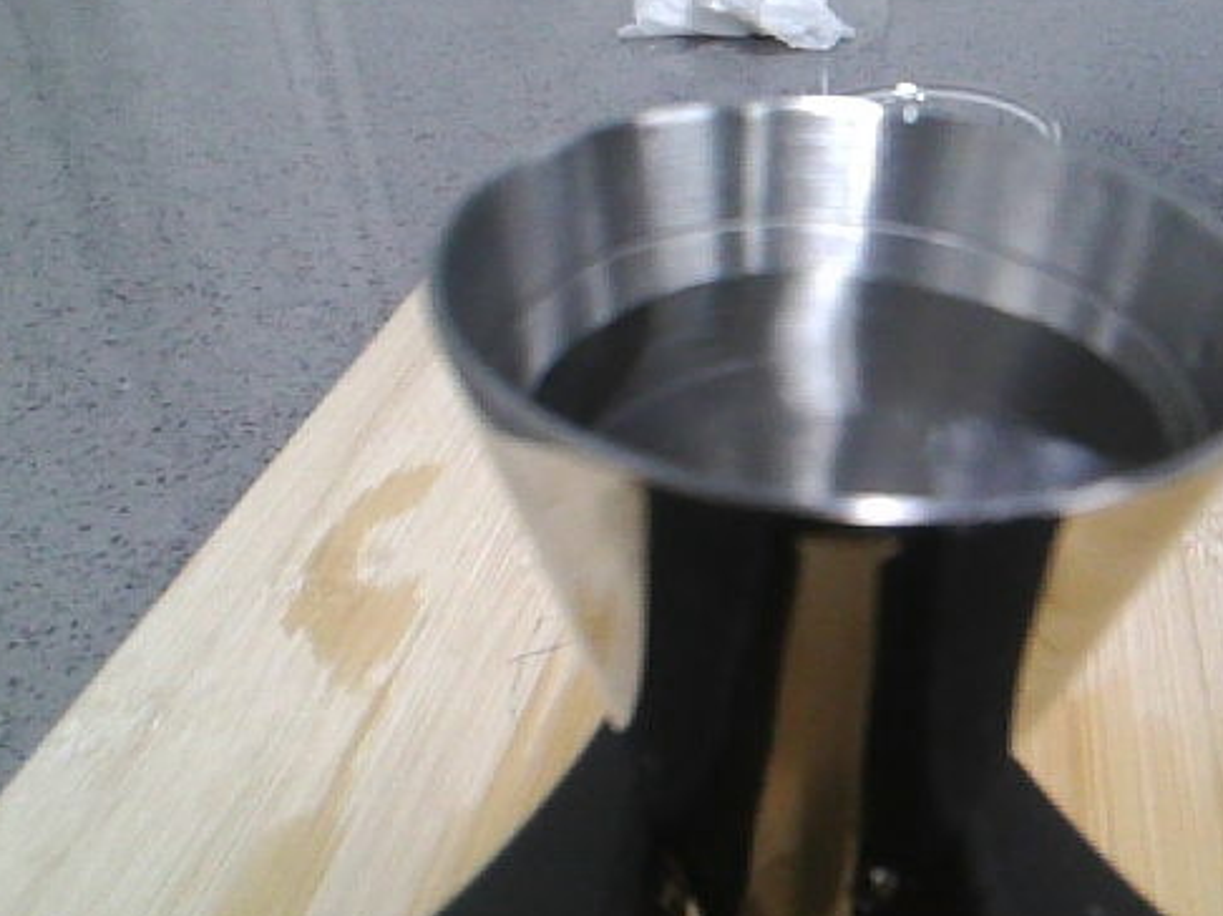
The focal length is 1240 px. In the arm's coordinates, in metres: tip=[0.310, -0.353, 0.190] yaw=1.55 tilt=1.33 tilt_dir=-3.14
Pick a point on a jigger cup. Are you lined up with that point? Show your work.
Jigger cup: at (859, 396)
Where the gripper would land if it went straight down: (792, 750)
Error right in the picture ≈ 0.007 m
Error up in the picture ≈ -0.002 m
Picture right, in the arm's axes = (cos(yaw), sin(yaw)) = (cos(1.55), sin(1.55)) = (0.021, 1.000)
Picture up, in the arm's axes = (-sin(yaw), cos(yaw)) = (-1.000, 0.021)
Move = error right × picture right + error up × picture up = 0.007 × (0.021, 1.000) + (-0.002) × (-1.000, 0.021) = (0.002, 0.007) m
New position = tip + move = (0.310, -0.353) + (0.002, 0.007) = (0.312, -0.346) m
Distance to move = √(0.002² + 0.007²) = 0.007 m
Lined up (within 0.02 m)? 0.007 < 0.02, so yes
